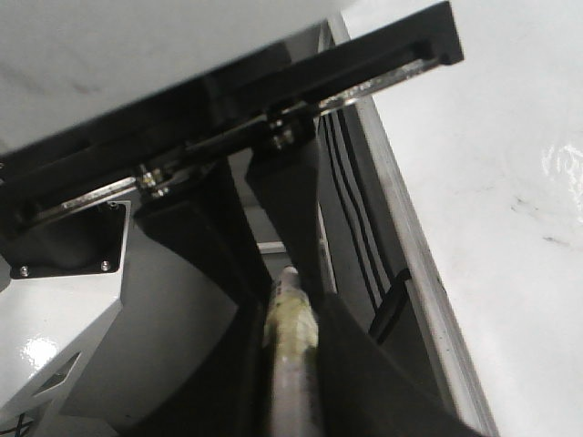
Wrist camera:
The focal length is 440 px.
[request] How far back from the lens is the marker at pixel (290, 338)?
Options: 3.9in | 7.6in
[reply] 3.9in
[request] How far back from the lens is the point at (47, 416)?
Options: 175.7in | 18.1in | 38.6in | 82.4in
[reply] 18.1in
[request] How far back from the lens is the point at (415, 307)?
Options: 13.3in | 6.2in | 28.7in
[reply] 13.3in
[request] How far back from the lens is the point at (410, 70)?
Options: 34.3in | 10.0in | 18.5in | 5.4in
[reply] 5.4in
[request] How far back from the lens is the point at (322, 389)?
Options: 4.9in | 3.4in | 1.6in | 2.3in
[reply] 3.4in
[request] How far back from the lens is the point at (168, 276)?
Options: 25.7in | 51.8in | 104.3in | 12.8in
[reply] 51.8in
